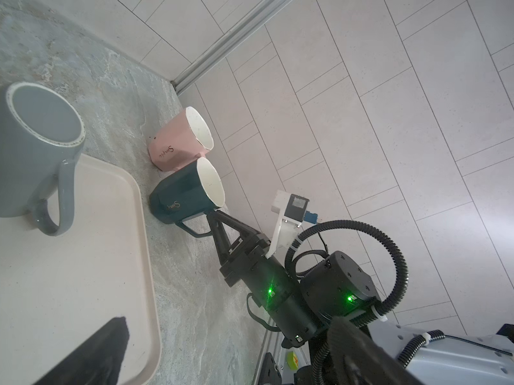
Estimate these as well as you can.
Prompt: If this photo were flipped left-to-right, would the dark green mug seen at (x=188, y=194) be to the right or left of the grey mug seen at (x=4, y=159)?
Response: left

Prompt: If the arm adds an item to the right end of the row formed by the grey mug seen at (x=4, y=159) and the pink mug seen at (x=181, y=142), which one does it go next to, the pink mug seen at (x=181, y=142) or the grey mug seen at (x=4, y=159)?
Response: the pink mug

Prompt: I want to add a text label beside the dark green mug seen at (x=188, y=194) on its side away from the gripper. Should it go to the left or right of the dark green mug seen at (x=188, y=194)?
Response: left

Prompt: To push the pink mug seen at (x=181, y=142) away from the gripper, which side of it should your hand go on, right or left, as seen from the camera?
Response: right

